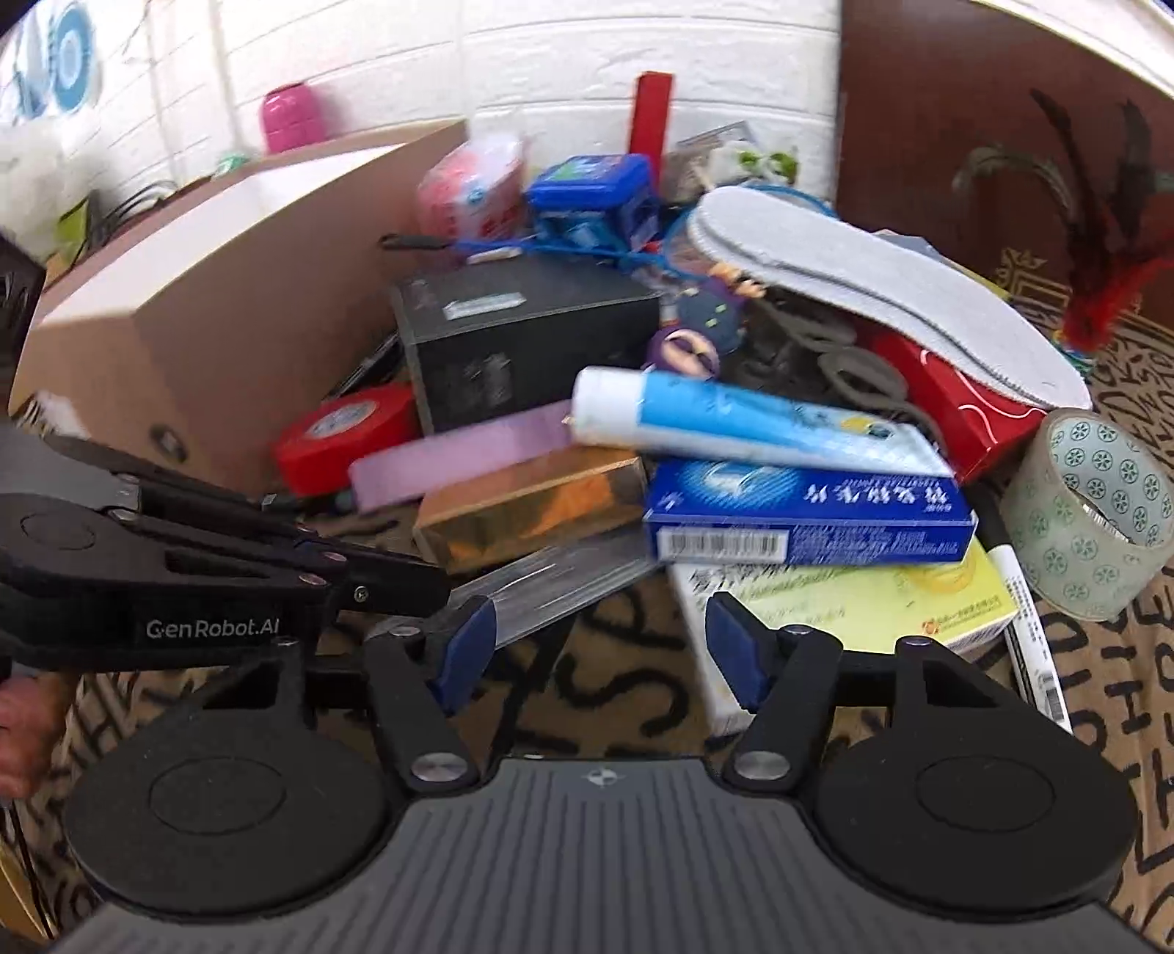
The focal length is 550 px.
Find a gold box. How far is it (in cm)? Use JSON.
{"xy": [529, 507], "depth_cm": 18.5}
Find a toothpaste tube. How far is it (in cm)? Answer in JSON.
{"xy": [734, 426], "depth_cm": 17.6}
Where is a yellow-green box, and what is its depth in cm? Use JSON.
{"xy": [866, 602], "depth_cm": 15.9}
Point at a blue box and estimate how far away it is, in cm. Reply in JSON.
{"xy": [808, 507], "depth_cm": 16.0}
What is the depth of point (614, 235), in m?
0.265
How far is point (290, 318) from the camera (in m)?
0.232
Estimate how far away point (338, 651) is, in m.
0.176
